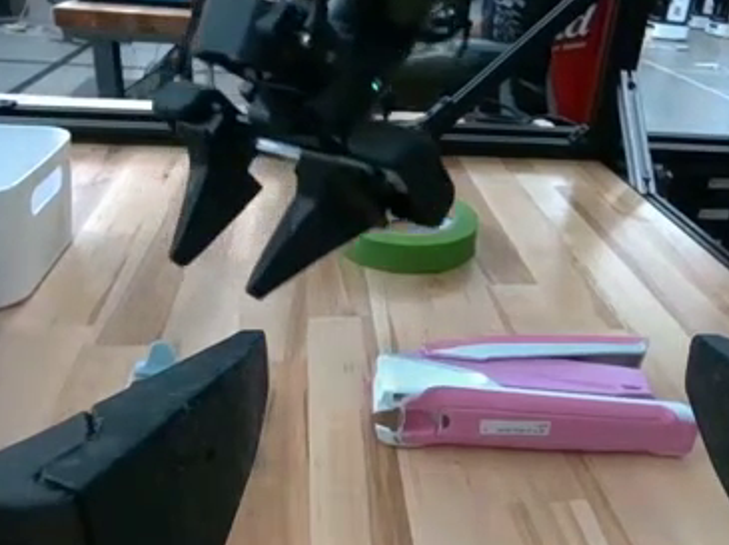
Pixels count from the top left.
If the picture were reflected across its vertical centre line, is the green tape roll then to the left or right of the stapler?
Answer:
Right.
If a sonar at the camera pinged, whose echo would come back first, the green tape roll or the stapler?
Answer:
The stapler.
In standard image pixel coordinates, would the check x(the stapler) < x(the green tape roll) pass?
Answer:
No.
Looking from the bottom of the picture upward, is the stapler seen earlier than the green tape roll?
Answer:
Yes.
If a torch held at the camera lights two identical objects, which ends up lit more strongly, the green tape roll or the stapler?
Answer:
The stapler.
